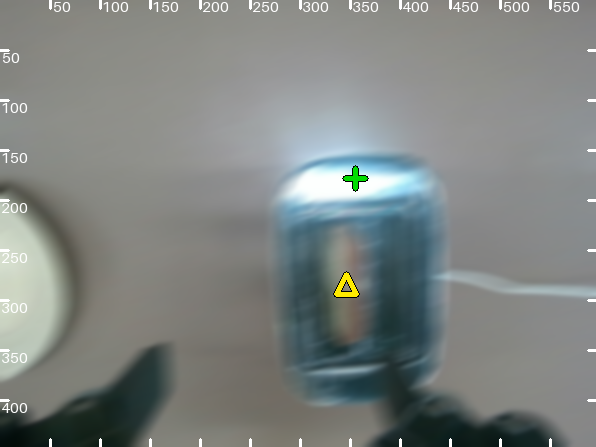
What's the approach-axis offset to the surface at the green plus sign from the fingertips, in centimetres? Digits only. 17.5
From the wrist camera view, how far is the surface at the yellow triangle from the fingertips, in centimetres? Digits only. 13.8
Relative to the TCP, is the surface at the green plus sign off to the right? yep
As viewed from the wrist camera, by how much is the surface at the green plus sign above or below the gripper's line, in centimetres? 8.2 up
